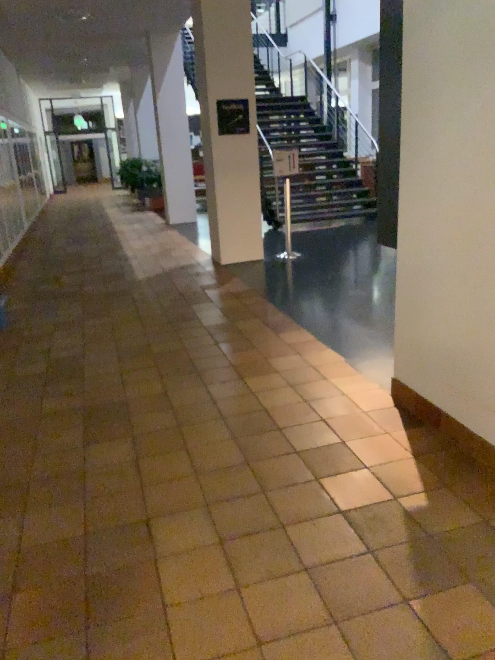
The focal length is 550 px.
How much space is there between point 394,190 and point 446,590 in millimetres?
1928

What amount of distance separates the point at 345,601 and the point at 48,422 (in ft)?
6.69

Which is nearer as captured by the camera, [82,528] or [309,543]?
[309,543]

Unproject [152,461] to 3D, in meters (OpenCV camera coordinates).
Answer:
(-0.46, 0.68, 2.70)

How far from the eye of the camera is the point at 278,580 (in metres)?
1.91

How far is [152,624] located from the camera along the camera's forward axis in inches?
69.7

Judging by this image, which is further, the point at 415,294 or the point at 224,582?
the point at 415,294

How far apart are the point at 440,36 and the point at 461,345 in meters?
1.36

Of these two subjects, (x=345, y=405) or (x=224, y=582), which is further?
(x=345, y=405)

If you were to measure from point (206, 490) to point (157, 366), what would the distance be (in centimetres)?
157

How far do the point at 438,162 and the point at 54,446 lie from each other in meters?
2.38

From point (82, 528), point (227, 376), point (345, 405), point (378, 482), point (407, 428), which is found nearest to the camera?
point (82, 528)

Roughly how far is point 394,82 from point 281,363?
187cm

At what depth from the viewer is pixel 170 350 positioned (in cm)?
417

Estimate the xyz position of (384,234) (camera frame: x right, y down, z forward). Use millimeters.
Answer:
(773, -495, 3102)

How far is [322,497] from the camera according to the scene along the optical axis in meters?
2.34

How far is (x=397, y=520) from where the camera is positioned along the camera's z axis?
216cm

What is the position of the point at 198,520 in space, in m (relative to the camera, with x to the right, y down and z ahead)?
(-0.20, 0.81, 2.25)

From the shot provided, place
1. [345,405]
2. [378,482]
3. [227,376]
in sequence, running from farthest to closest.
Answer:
1. [227,376]
2. [345,405]
3. [378,482]

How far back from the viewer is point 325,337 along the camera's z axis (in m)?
4.25

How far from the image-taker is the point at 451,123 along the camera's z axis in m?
2.39

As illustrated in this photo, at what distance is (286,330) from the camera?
177 inches

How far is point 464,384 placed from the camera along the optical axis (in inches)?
101
